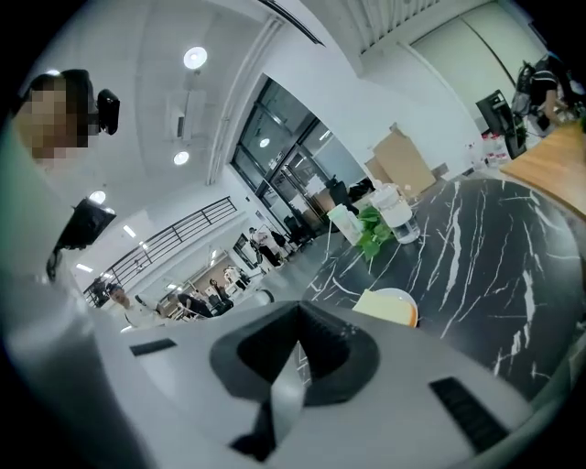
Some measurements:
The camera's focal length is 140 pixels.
How far is it from the plate near (407, 298) over to the spot at pixel (278, 200)? Answer: 4.58 m.
Does the camera see the plate near (407, 298) from a shorter distance than the spot at pixel (278, 200)? (yes/no) Answer: Yes.
Looking at this photo, what's the depth of the spot at pixel (232, 196)? Answer: 5.23 m.
